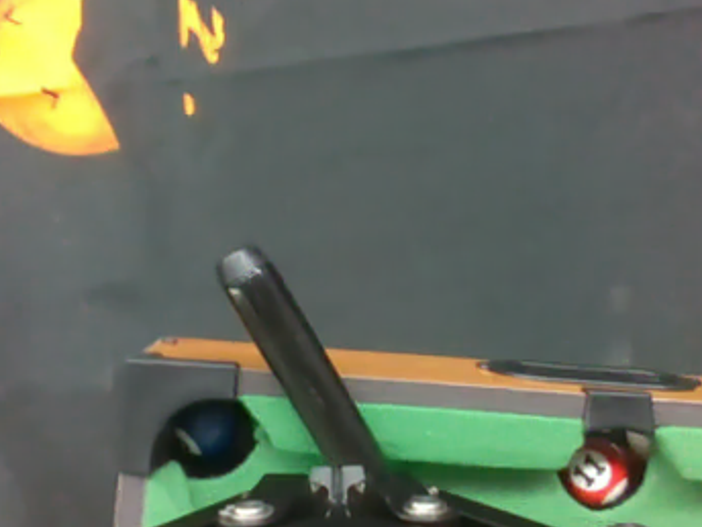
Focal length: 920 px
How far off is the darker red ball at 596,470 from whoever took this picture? ~34.4 cm
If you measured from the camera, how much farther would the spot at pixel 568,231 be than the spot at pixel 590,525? ~5.2 cm
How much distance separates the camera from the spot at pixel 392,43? ~38.9 cm
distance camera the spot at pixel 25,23 ~38.1 cm
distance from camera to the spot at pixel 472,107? ~39.1 cm
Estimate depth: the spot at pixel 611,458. ~34.5 cm
